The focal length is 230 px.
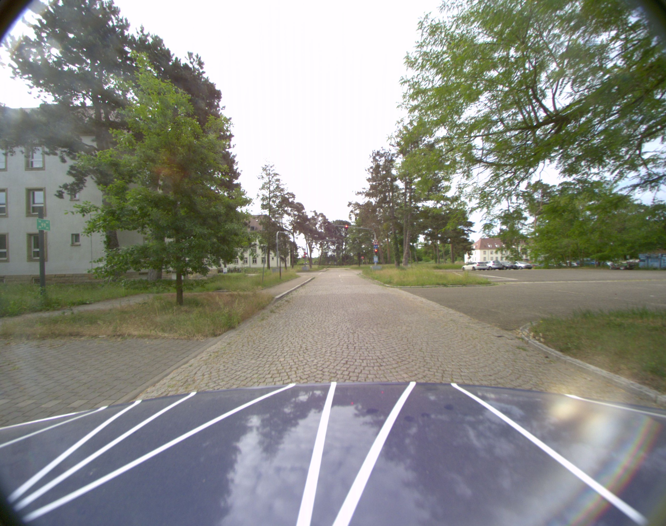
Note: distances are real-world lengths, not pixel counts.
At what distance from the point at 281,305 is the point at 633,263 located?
41.3m

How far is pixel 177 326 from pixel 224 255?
9.81 feet

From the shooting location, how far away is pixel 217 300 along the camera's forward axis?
9762 millimetres

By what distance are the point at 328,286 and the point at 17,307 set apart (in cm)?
1341

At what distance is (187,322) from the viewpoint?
595cm

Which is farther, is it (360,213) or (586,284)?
(360,213)

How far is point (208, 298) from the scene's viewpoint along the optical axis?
10003 mm

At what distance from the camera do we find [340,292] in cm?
1319

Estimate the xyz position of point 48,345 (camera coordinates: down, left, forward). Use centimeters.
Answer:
(175, 627, 514)

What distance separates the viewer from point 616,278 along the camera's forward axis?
18.5 meters

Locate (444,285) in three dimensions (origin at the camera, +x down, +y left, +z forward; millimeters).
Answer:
(1258, -6966, 14771)

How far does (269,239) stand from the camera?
46680 millimetres

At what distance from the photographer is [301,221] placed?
52345mm

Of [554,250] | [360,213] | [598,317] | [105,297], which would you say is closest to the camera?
[598,317]

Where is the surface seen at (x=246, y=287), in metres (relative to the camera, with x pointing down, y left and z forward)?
(1.25, 4.95, 13.24)

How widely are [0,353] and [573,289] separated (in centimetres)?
2145

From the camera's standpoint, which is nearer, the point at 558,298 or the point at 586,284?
the point at 558,298

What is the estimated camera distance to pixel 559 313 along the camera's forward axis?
740cm

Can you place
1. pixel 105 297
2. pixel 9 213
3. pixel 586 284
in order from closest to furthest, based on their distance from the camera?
pixel 105 297, pixel 586 284, pixel 9 213

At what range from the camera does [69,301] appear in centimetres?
925

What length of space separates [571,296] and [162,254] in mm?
16091

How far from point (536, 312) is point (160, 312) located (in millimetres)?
12361

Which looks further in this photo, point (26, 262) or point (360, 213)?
point (360, 213)
